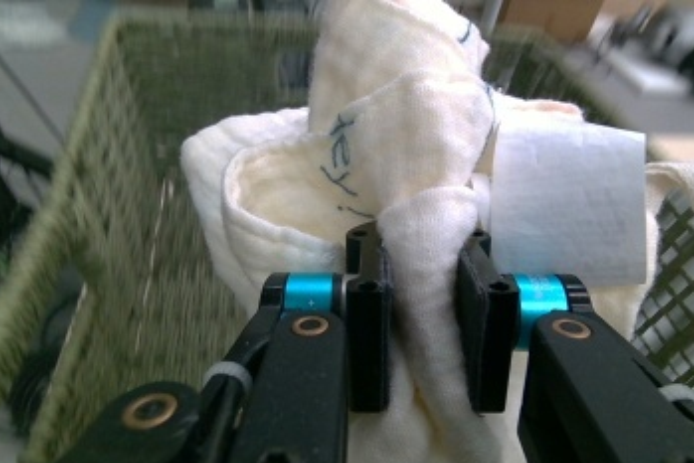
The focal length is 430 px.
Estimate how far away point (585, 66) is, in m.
2.11
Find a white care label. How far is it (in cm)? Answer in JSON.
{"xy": [565, 223], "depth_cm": 9.6}
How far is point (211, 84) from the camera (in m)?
0.27
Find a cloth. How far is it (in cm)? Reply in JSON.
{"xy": [297, 173], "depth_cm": 12.7}
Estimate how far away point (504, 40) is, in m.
0.28
